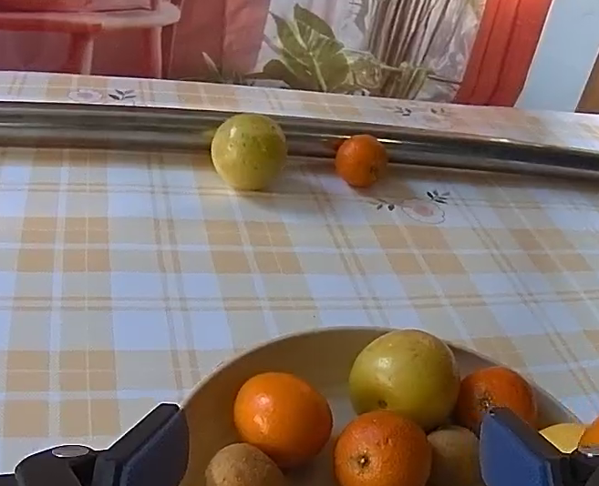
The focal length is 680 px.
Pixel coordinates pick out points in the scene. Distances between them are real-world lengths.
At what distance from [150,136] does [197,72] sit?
0.466 meters

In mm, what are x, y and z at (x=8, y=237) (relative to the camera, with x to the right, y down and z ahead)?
(-158, -4, 346)

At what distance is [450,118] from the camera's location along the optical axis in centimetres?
60.8

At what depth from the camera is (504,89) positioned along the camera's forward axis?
93.6cm

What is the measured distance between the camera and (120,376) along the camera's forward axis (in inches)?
11.41

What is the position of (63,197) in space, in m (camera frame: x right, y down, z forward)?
(-0.139, -0.027, 0.385)

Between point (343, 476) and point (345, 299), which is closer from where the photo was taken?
point (343, 476)

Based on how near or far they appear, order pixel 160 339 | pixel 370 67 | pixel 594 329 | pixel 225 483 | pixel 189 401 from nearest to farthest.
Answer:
1. pixel 225 483
2. pixel 189 401
3. pixel 160 339
4. pixel 594 329
5. pixel 370 67

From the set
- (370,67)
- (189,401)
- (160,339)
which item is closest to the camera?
(189,401)

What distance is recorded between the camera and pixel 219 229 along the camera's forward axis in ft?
1.283

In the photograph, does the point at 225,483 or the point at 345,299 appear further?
the point at 345,299

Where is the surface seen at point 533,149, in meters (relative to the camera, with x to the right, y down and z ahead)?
(0.187, -0.076, 0.521)

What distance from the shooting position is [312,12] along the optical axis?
33.23 inches

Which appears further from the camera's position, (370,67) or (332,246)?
(370,67)

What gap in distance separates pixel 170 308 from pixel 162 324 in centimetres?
1.3

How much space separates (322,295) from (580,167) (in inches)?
11.66

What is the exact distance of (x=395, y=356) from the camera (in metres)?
0.269

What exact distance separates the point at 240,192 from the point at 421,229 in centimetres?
11.9

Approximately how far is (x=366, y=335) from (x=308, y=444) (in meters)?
0.070

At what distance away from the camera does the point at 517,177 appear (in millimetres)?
527

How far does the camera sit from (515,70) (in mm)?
919

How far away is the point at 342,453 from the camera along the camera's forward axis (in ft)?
0.800

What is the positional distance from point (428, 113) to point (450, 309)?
0.915 feet
